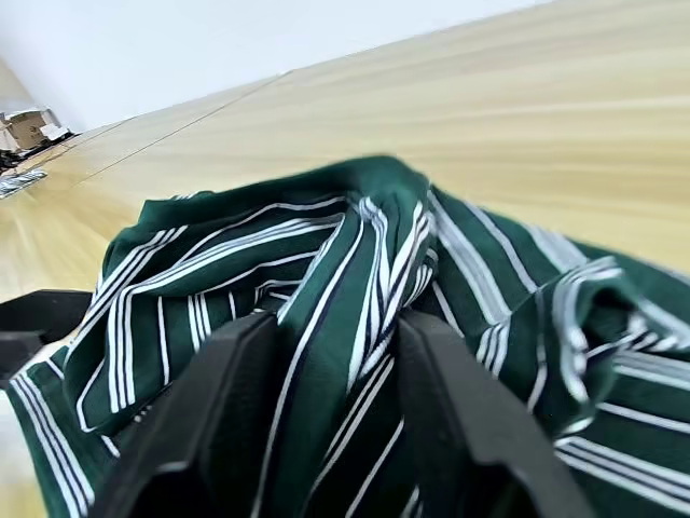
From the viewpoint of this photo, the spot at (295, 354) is 0.085 m away.
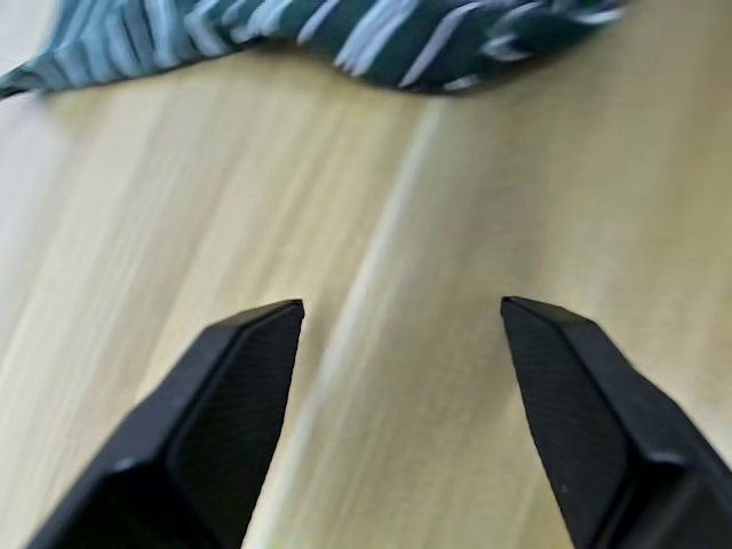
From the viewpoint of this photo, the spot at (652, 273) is 0.100 m away.
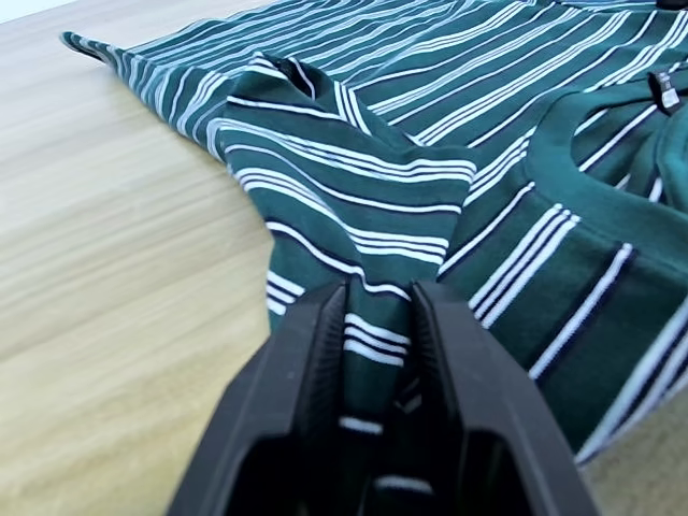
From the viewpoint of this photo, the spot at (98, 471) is 0.093 m away.
